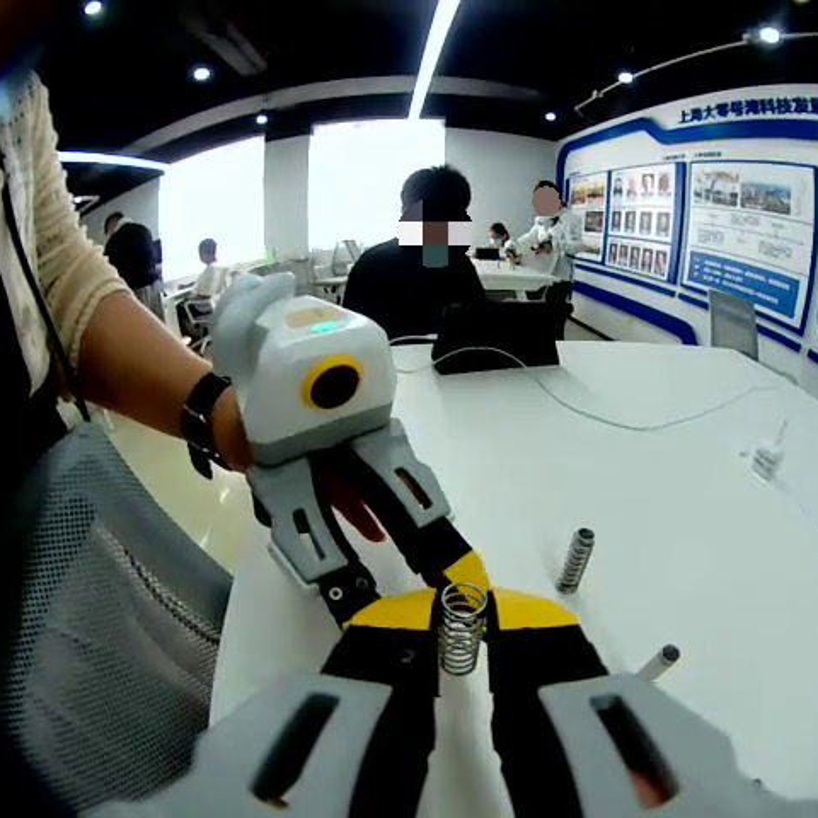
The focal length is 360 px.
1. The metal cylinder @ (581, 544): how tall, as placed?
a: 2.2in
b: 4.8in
a
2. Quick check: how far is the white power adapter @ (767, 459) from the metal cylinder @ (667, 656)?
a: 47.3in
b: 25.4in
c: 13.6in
c
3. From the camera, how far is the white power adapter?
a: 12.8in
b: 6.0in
a
